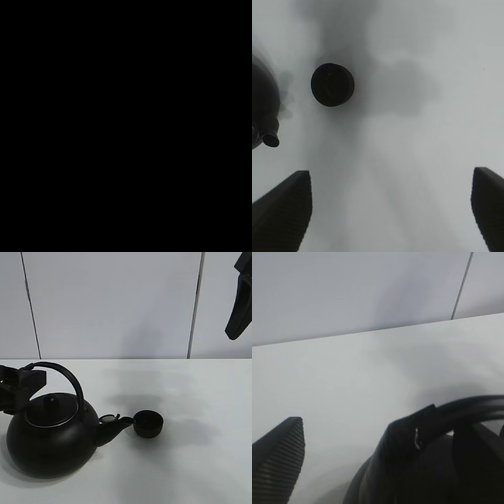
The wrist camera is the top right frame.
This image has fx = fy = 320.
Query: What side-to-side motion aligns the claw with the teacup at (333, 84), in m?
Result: left: 0.056 m
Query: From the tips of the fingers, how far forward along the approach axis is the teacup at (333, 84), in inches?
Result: 8.7 in
